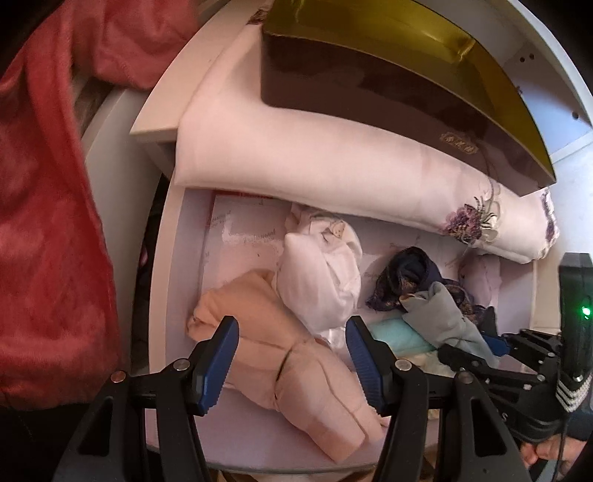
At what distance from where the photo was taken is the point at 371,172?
0.131 metres

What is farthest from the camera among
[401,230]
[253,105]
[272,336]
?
[401,230]

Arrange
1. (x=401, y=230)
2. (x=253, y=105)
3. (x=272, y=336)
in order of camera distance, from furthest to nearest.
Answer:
(x=401, y=230)
(x=272, y=336)
(x=253, y=105)

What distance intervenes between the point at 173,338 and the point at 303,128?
0.171 m

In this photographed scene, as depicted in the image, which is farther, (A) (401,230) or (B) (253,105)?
(A) (401,230)

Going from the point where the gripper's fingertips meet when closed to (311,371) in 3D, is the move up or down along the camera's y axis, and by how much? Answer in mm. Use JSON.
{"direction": "down", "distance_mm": 47}

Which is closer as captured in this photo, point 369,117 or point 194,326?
point 369,117

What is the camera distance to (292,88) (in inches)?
4.08

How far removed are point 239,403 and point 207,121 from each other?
23.9 cm

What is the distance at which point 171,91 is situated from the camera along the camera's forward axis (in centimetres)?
11.8

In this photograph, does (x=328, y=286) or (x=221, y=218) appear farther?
(x=221, y=218)

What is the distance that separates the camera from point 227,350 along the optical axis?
91mm

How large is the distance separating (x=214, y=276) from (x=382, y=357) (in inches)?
6.67

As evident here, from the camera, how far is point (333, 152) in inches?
4.98

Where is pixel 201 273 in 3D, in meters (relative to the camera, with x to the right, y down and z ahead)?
(-0.086, 0.018, 0.200)

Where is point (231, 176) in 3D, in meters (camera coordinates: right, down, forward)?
(-0.037, -0.047, 0.128)

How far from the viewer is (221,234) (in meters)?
0.208

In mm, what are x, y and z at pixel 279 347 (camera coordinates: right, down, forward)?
(-10, 67, 156)

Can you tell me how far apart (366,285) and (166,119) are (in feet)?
0.722

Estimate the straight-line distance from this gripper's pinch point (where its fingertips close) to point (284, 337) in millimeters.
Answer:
39

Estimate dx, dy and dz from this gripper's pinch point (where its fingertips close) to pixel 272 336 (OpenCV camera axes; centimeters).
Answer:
(-1.5, 2.6, 3.0)

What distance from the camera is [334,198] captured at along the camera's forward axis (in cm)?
13.9

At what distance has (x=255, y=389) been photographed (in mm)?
154

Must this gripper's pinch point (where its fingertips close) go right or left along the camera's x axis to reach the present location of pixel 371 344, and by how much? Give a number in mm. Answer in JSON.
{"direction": "right", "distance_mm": 32}

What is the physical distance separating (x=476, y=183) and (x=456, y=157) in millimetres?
29

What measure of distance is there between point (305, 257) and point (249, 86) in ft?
0.391

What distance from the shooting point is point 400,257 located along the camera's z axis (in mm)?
212
